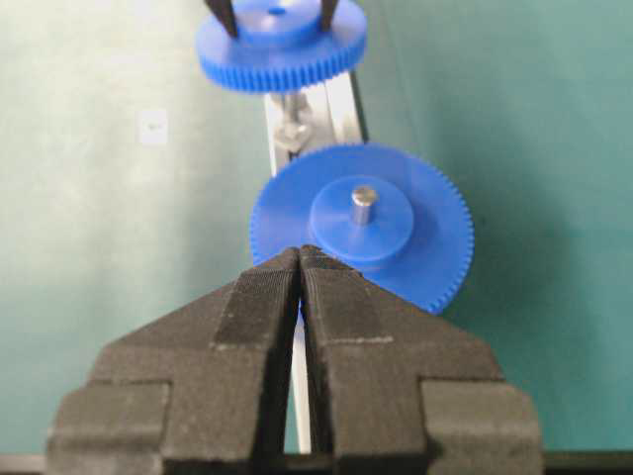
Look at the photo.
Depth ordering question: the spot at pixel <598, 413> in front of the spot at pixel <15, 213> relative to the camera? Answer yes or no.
yes

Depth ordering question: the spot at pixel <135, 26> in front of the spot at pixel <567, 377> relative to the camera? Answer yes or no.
no

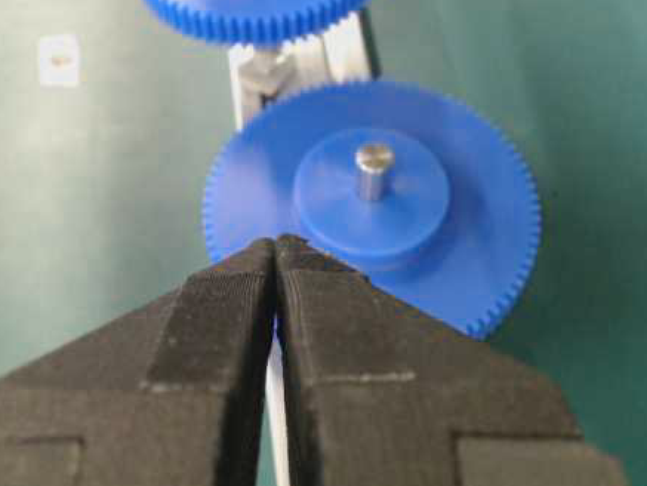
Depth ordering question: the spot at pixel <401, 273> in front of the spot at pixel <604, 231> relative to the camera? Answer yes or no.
yes

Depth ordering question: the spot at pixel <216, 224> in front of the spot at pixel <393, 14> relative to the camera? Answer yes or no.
yes

